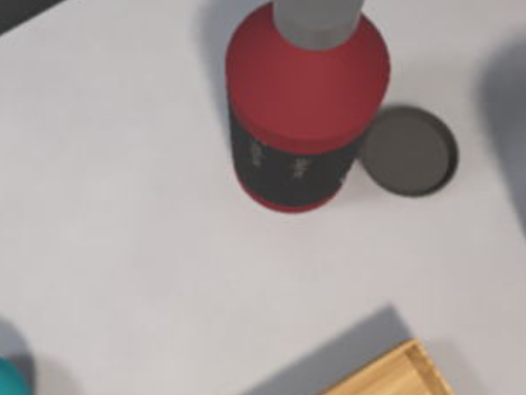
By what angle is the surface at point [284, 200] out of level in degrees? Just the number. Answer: 90
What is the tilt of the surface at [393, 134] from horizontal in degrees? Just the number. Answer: 0
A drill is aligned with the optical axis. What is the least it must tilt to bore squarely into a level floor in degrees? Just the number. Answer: 16
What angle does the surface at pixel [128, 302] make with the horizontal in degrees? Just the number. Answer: 0
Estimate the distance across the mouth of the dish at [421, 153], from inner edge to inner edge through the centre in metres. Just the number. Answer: 0.052
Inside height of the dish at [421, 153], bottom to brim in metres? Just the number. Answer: 0.006
